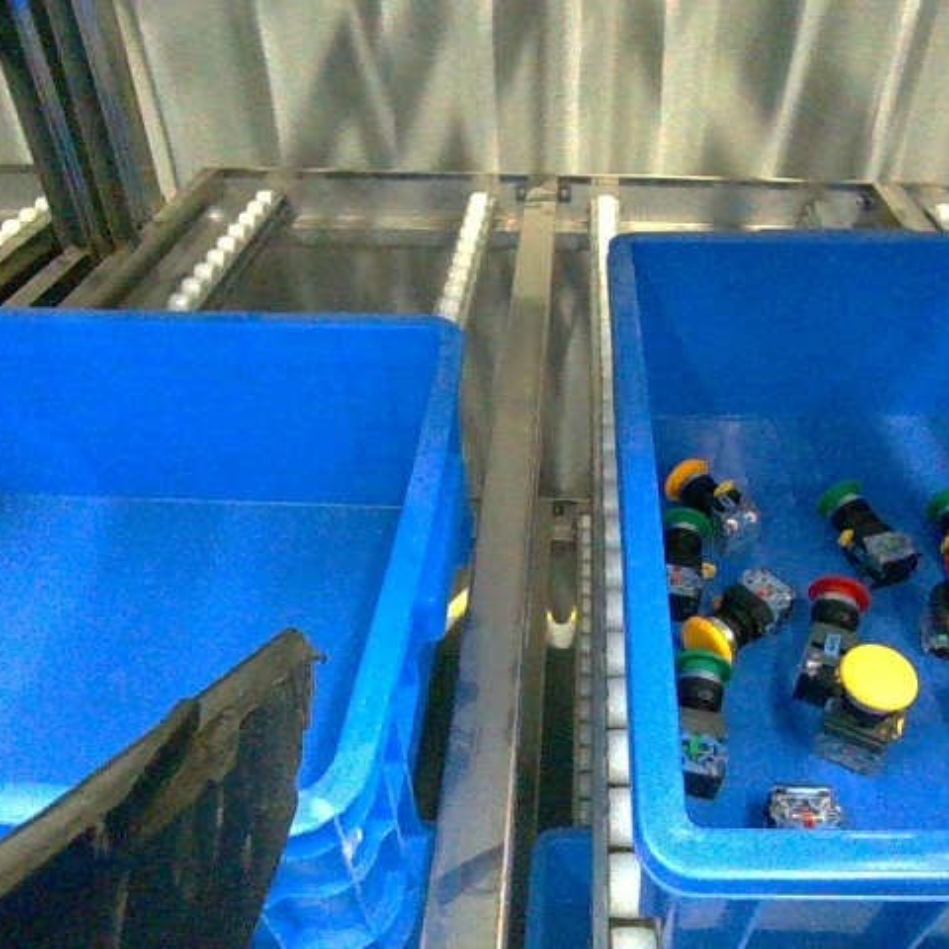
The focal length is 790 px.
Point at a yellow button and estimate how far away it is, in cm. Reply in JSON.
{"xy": [878, 677], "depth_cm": 42.0}
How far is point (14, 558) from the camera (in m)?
0.577
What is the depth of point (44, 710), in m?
0.483
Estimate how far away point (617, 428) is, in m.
0.443
